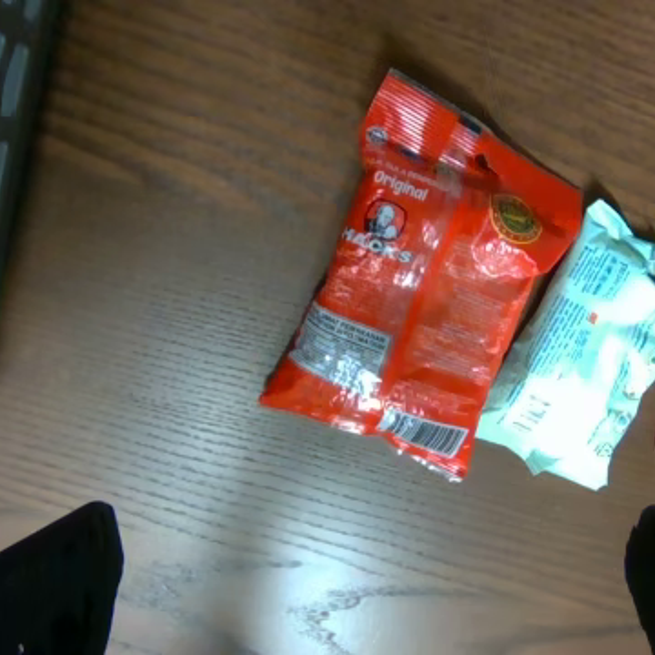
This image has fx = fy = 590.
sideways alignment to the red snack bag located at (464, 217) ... right: 0.042 m
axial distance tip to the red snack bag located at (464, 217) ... 0.182 m
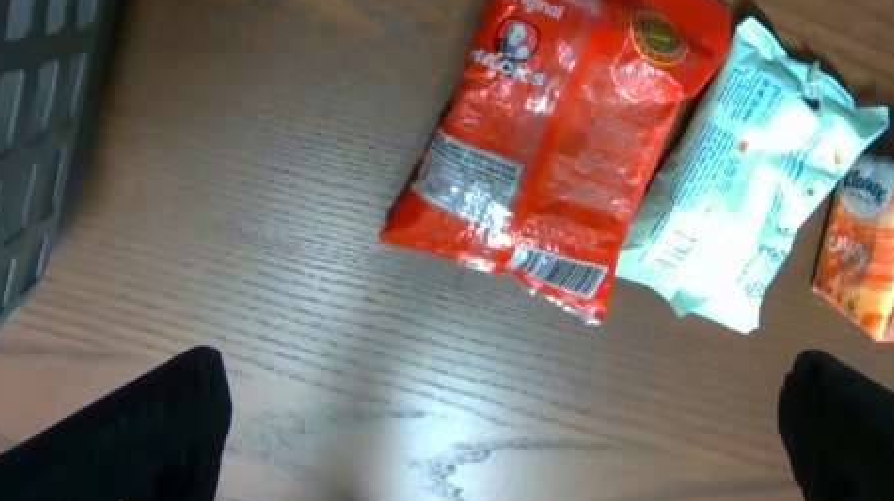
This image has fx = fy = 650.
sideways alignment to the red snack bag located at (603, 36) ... right: 0.042 m
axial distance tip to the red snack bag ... 0.182 m
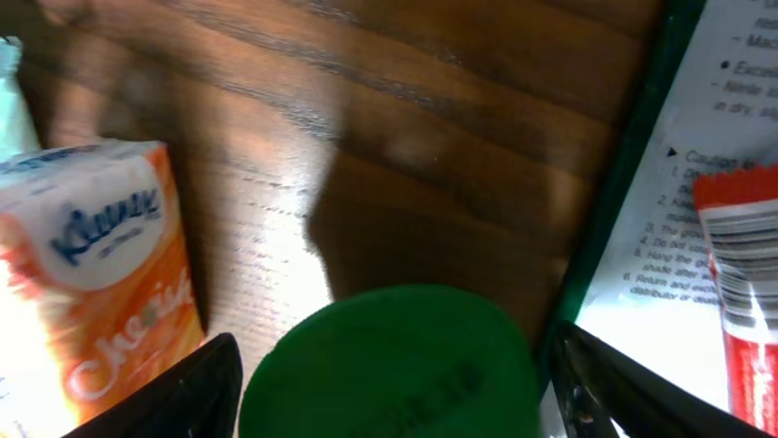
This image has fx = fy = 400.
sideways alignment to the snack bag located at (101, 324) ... left: 0.063 m
